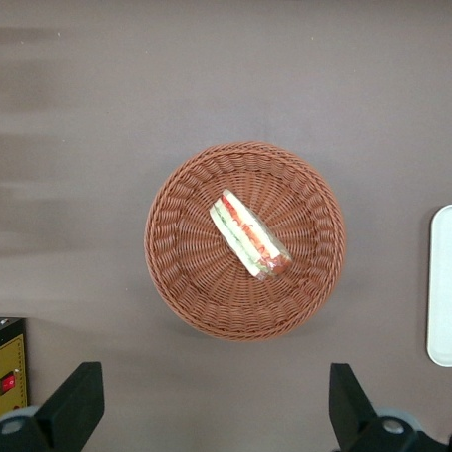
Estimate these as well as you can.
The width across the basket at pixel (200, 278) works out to eleven inches.
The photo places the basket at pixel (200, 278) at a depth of twenty-four inches.
